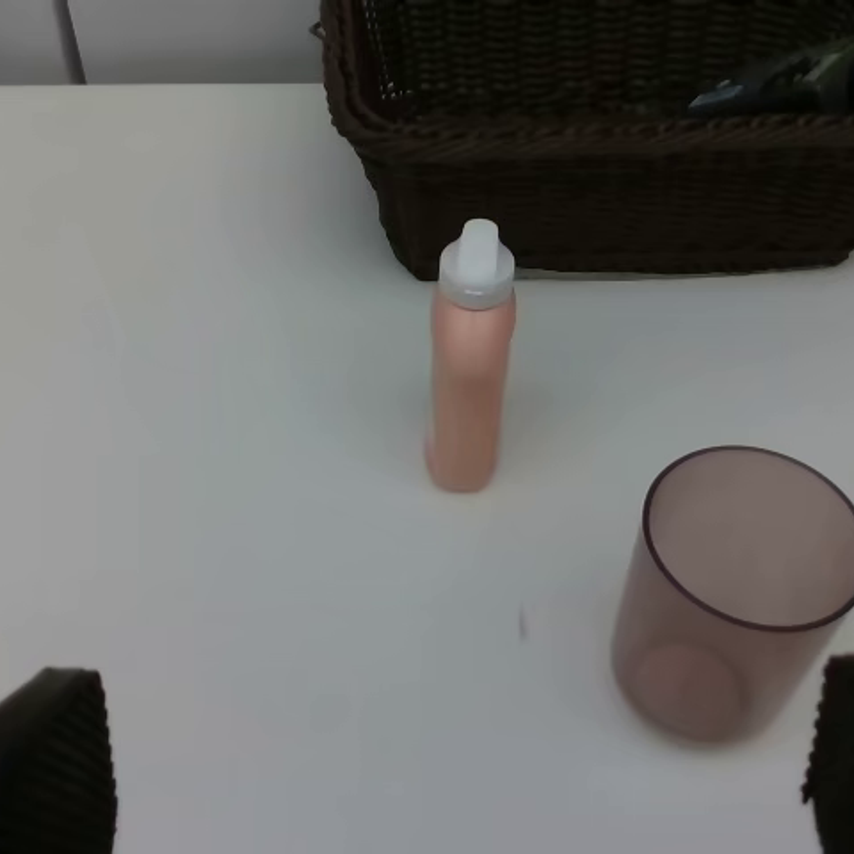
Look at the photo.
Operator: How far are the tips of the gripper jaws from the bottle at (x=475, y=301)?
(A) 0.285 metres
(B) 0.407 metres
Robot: (A) 0.285 metres
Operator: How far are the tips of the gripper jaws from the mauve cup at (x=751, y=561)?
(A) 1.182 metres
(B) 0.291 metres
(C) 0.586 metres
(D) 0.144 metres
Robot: (B) 0.291 metres
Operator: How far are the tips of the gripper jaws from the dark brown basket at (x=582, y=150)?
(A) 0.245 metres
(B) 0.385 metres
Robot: (B) 0.385 metres
